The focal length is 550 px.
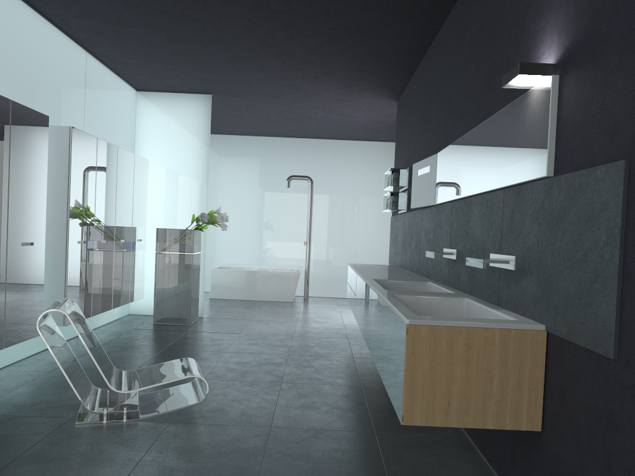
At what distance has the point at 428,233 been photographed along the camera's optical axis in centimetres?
604

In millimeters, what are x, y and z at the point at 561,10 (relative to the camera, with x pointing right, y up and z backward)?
(1282, 1257, -2888)

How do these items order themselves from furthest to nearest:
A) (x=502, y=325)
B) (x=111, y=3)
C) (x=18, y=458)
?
(x=111, y=3)
(x=18, y=458)
(x=502, y=325)

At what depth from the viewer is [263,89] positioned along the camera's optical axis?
8818mm

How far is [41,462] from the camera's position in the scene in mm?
3440

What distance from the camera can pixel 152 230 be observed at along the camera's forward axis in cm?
930

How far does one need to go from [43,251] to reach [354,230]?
8438 mm

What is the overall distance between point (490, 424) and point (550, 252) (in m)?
0.95

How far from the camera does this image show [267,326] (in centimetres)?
879

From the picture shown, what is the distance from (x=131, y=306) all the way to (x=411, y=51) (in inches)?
239

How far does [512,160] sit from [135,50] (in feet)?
18.2

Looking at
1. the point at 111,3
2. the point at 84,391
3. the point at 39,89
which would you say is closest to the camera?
the point at 84,391

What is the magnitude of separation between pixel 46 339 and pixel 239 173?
369 inches

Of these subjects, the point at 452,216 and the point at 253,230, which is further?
the point at 253,230

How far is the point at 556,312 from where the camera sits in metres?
2.74

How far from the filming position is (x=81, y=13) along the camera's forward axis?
598cm

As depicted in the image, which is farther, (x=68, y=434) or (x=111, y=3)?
(x=111, y=3)

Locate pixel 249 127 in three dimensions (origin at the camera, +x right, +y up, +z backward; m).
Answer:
(-1.50, 2.70, -12.15)

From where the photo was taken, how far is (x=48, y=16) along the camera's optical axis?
240 inches

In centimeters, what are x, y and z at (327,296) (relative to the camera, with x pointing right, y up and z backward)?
(25, -112, -1317)

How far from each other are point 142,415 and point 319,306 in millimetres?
7320

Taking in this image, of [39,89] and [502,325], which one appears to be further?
[39,89]

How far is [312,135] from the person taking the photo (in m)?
12.7
